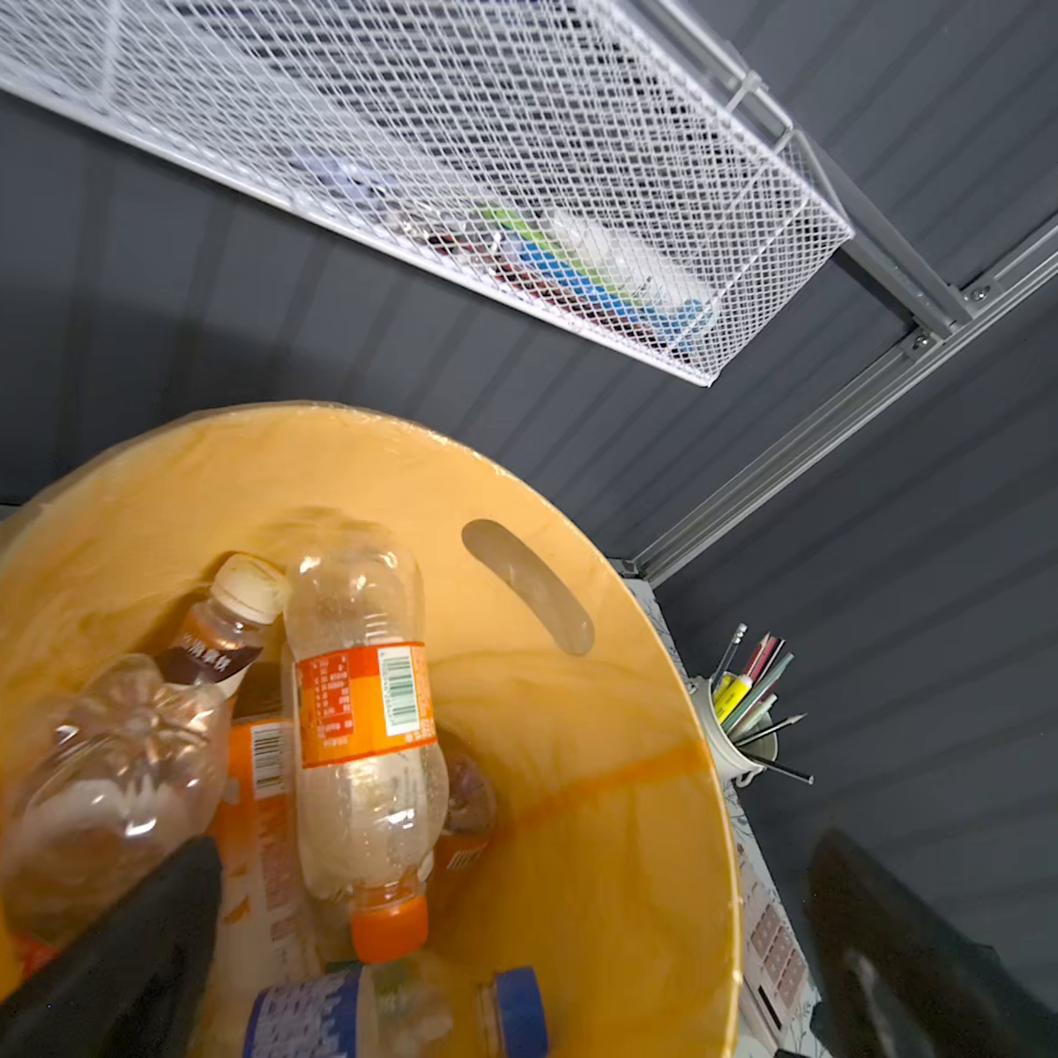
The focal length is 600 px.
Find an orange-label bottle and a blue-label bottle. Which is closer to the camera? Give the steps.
Orange-label bottle: pixel (364, 723), depth ≈ 27.2 cm
Blue-label bottle: pixel (307, 1013), depth ≈ 22.8 cm
Compare the depths: 22.8 < 27.2
Answer: blue-label bottle
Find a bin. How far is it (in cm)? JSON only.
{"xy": [591, 786], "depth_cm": 30.1}
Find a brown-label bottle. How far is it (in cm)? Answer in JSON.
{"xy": [219, 644], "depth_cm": 25.9}
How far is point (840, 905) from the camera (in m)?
0.084
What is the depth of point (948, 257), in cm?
54.6
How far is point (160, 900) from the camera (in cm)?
8.0
